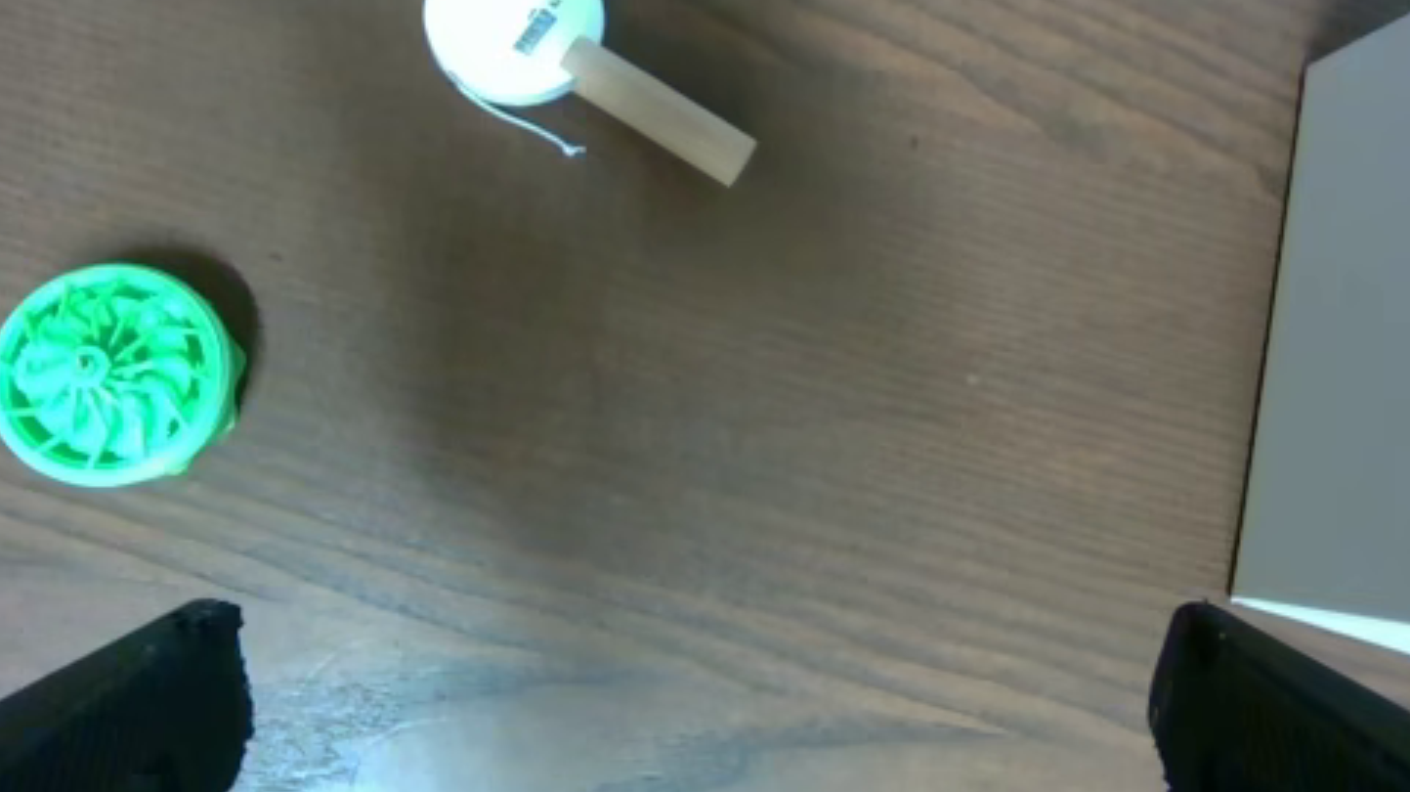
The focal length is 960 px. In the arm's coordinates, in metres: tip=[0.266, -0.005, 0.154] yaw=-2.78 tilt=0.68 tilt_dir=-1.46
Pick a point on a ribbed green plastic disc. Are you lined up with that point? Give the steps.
Ribbed green plastic disc: pixel (115, 359)
Where the gripper would land, going straight down: (555, 567)
Error right in the picture ≈ -0.104 m
Error up in the picture ≈ 0.047 m
Picture right, in the arm's axes = (cos(yaw), sin(yaw)) = (cos(-2.78), sin(-2.78)) = (-0.935, -0.354)
Picture up, in the arm's axes = (-sin(yaw), cos(yaw)) = (0.354, -0.935)
Move = error right × picture right + error up × picture up = -0.104 × (-0.935, -0.354) + 0.047 × (0.354, -0.935) = (0.114, -0.007) m
New position = tip + move = (0.266, -0.005) + (0.114, -0.007) = (0.380, -0.012) m
Distance to move = √(0.114² + (-0.007)²) = 0.114 m
Lined up (within 0.02 m)? 0.114 ≥ 0.02, so no
